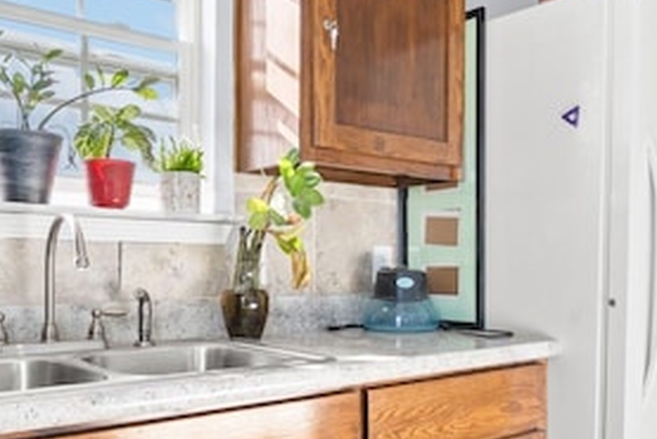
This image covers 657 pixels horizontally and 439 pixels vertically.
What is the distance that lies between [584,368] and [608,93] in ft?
2.35

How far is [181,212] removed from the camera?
1.94m

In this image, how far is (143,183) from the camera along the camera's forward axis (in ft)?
6.74

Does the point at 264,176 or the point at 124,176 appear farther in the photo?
the point at 264,176

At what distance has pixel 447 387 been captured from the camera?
163cm

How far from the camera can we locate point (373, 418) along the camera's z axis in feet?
4.89

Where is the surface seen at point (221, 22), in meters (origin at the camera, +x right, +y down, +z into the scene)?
(-0.30, -0.55, 2.14)

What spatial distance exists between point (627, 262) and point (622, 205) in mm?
145

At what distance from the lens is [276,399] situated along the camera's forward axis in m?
1.34

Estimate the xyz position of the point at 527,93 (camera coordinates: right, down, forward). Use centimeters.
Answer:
(57, -35, 208)

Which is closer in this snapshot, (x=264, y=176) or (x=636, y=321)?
(x=636, y=321)

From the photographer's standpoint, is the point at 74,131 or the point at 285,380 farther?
the point at 74,131

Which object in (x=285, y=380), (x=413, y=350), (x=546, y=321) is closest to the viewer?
(x=285, y=380)

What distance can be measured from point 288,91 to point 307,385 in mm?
865

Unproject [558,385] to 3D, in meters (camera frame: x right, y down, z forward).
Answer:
(0.63, 0.45, 1.93)

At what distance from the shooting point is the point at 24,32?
6.37 ft

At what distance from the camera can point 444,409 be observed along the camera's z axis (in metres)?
1.62

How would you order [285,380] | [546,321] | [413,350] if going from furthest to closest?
[546,321] → [413,350] → [285,380]

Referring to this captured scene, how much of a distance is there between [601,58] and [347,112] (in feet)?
2.19

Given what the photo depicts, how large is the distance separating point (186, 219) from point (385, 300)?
0.62m

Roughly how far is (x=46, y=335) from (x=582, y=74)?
1480mm

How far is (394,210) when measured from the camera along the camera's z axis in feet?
8.22

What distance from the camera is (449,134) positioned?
2174mm
